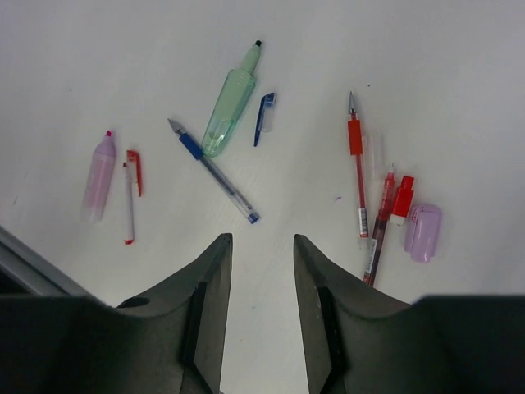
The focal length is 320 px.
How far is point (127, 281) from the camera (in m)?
0.356
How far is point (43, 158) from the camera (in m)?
0.379
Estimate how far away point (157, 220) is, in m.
0.340
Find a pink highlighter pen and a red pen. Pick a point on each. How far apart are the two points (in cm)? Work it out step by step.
Pink highlighter pen: at (104, 155), depth: about 34.1 cm
Red pen: at (354, 123), depth: about 27.2 cm
Offset in the image plane: about 24.8 cm
Depth offset = 34.1 - 27.2 = 6.9 cm
Straight-line distance = sqrt(offset in the image plane^2 + depth offset^2) = sqrt(24.8^2 + 6.9^2) = 25.7 cm
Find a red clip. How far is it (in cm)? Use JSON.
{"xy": [132, 155], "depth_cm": 34.0}
